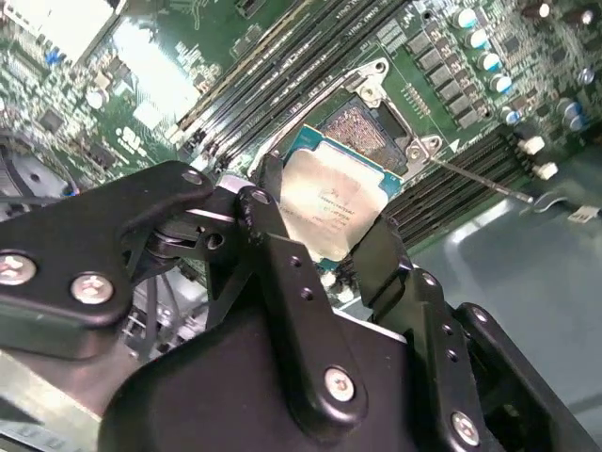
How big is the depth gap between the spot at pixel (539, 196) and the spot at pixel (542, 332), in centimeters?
5.3 cm

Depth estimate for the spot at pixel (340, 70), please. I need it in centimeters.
20.0 cm

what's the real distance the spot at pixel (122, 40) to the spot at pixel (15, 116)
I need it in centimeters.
8.3 cm

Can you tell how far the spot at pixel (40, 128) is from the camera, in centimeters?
21.9 cm

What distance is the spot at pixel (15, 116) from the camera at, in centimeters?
21.5 cm

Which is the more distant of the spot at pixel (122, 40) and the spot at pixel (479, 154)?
the spot at pixel (479, 154)

